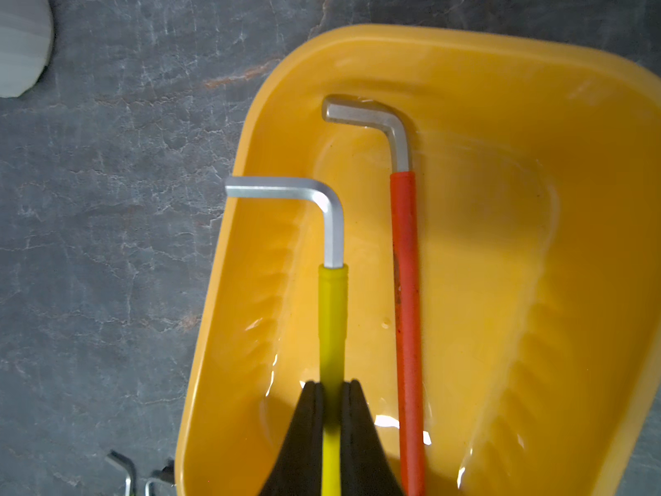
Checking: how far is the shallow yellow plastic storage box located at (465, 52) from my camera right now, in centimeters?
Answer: About 9.7 cm.
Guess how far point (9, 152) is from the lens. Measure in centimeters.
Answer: About 25.8 cm.
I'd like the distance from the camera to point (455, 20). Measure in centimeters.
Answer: About 15.3 cm.
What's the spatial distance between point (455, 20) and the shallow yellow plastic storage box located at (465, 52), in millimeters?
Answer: About 80 mm.
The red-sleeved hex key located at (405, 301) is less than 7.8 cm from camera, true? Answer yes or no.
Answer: No.
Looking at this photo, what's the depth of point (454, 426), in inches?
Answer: About 6.5 in.
